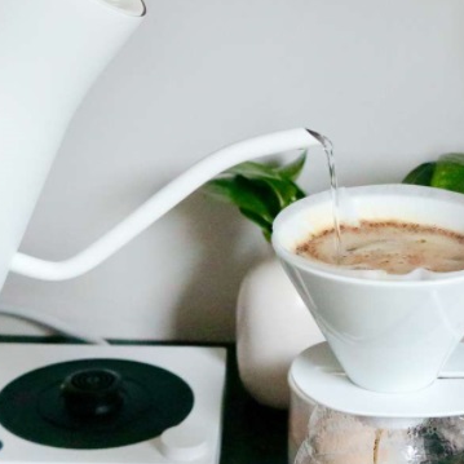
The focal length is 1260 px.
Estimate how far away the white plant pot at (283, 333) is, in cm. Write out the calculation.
Opposite edges: (277, 259), (277, 409)
True span ≈ 14.0 cm
Span in the image = 409 - 259 = 150 px
Depth = focal length × true span / span in the image = 1260 × 14.0 / 150 = 117.6 cm
